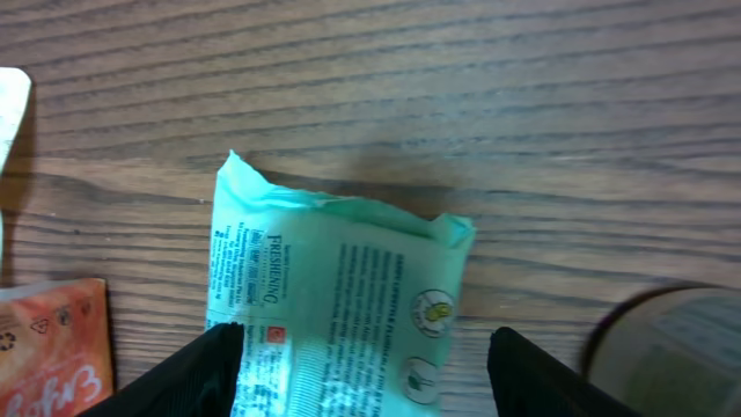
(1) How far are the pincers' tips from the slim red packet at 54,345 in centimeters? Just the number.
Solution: 9.4
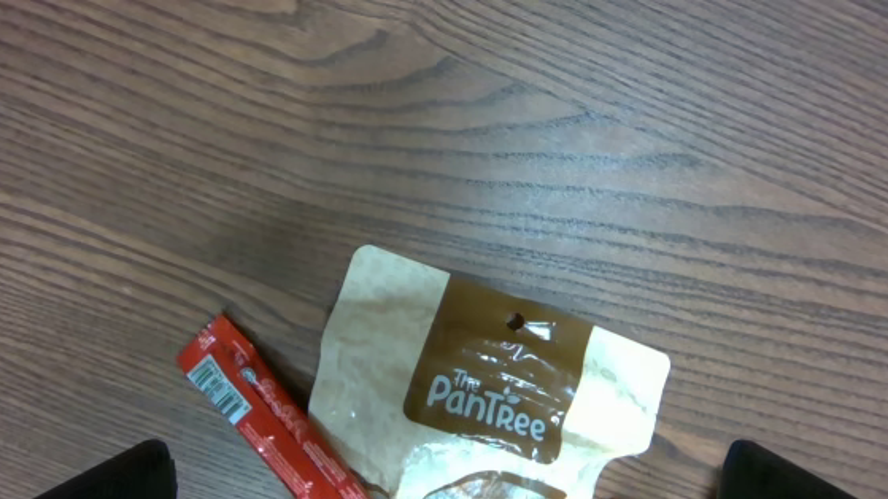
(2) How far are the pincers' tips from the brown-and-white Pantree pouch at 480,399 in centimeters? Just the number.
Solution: 12.7
